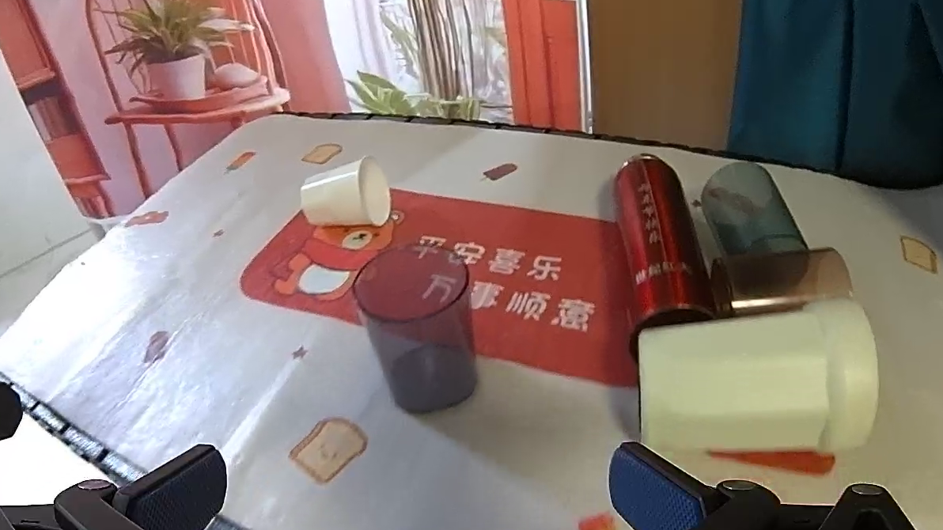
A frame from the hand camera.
Prompt: Taking horizontal pixel position as a number rising toward the right, does the brown cup located at column 785, row 277 score lower than the dark translucent cup located at column 417, row 328?
Response: no

Prompt: Does reaching the big white cup located at column 758, row 380 with the camera take a longer move than reaching the teal cup located at column 749, row 210?
Response: no

Prompt: Consider two claims. First: the small white paper cup located at column 346, row 191 is farther from the lens than the big white cup located at column 758, row 380. Second: the big white cup located at column 758, row 380 is farther from the lens than the small white paper cup located at column 346, row 191. Which one is wrong, the second claim or the first claim?
Response: the second claim

Prompt: If a visual-servo error is the red bottle located at column 657, row 247's pixel position minus the dark translucent cup located at column 417, row 328's, does the x part of that error point right or left?
Response: right

Prompt: If detections are sorted by top-left-origin y in ascending order, which comes first, the dark translucent cup located at column 417, row 328 or the teal cup located at column 749, row 210?
Response: the teal cup

Prompt: After spinning the image a half circle, would the brown cup located at column 785, row 277 lie right or left of centre?
Response: left

